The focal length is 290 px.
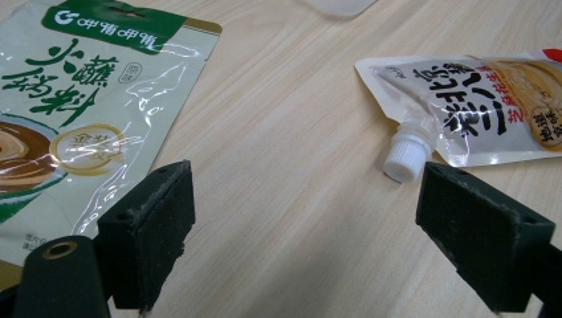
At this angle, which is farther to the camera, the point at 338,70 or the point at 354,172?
the point at 338,70

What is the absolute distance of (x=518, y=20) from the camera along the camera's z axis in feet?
0.795

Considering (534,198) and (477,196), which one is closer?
(477,196)

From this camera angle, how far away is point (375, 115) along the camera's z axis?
17.3 cm

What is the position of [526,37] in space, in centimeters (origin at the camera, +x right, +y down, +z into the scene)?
(19.8, -9.8, 23.0)

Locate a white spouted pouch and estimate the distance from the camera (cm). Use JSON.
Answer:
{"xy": [479, 107], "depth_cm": 15.9}

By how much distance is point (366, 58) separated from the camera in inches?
7.81

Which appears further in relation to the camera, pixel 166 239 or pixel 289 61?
pixel 289 61

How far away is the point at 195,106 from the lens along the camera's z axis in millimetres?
164

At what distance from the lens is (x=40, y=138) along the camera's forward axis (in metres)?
0.132

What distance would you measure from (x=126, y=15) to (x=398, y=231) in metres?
0.214

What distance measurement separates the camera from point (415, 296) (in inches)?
4.83

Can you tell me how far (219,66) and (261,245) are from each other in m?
0.115

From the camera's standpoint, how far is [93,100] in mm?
152

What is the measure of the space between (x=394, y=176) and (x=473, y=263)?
0.076 m

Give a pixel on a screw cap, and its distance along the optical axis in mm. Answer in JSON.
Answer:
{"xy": [406, 155], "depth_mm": 140}

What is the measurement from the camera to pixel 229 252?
12.5cm

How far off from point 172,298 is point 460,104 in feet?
0.570

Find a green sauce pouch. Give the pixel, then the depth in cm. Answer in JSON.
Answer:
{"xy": [81, 100], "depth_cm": 15.0}

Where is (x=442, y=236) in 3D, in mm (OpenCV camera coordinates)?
(48, 23, 85)
